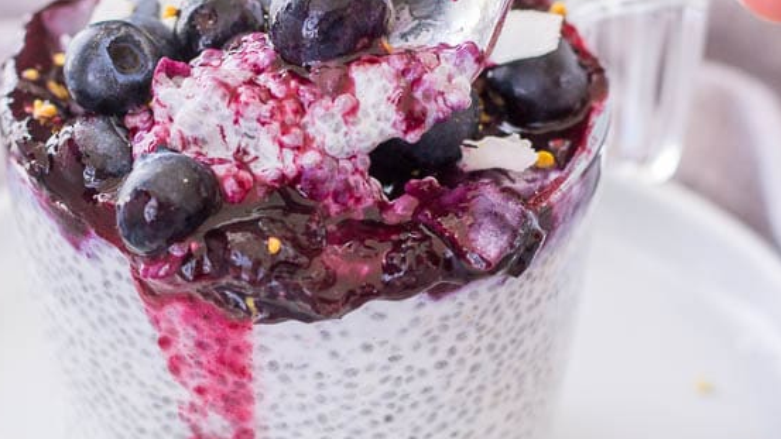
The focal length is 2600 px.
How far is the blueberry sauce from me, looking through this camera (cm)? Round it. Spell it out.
thirty-three centimetres
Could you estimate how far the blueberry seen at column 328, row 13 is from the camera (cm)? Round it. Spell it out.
thirty-three centimetres
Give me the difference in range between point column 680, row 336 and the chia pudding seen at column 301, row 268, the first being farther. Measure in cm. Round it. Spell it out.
eleven centimetres
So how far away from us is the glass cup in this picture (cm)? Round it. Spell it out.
thirty-four centimetres
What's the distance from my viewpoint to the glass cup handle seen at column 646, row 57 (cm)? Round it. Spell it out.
forty-one centimetres
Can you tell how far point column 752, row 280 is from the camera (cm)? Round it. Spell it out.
forty-three centimetres
